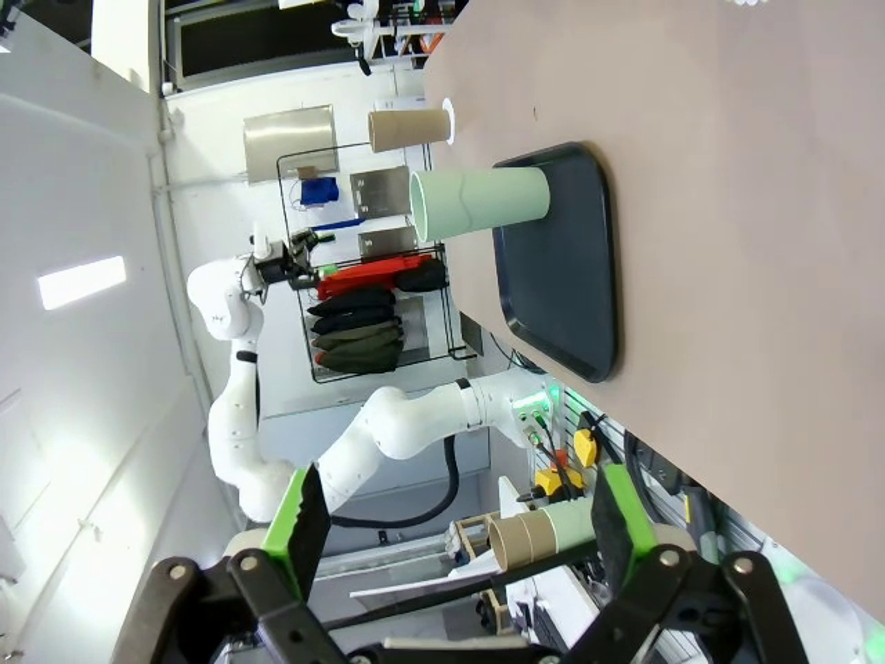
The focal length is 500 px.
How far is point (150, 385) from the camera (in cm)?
304.8
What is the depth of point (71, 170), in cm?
210.5
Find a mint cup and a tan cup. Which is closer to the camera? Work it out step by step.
Mint cup: pixel (452, 201), depth ≈ 54.2 cm
Tan cup: pixel (394, 130), depth ≈ 89.6 cm
Compare the depths: 54.2 < 89.6
Answer: mint cup
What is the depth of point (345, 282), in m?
4.104
